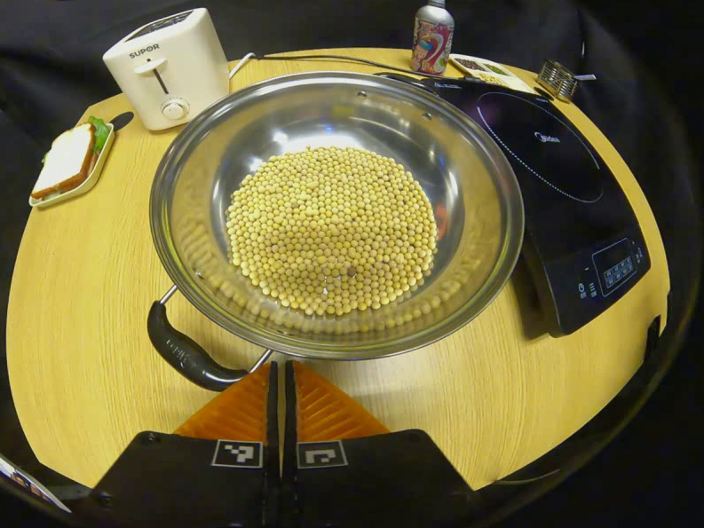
Q1. Depth check: is the point at <228, 411> in front of the point at <454, 410> from the camera's point of view? True or false?
A1. True.

Q2. Depth check: is the point at <486, 292> in front of the point at <342, 97> from the camera's point of view? True or false?
A2. True.

Q3. Distance from camera to the point at <217, 46>: does it exceed 20cm? True or false?
A3. True.

Q4. Compute the depth of the point at <297, 229> in camera coordinates.
A4. Roughly 22cm.

Q5. What is the depth value of the point at <454, 160>?
A5. Maybe 22cm.

Q6. Find the real distance, not the image one, between the point at <217, 46> and the point at <297, 229>.
A6. It comes to 34cm.

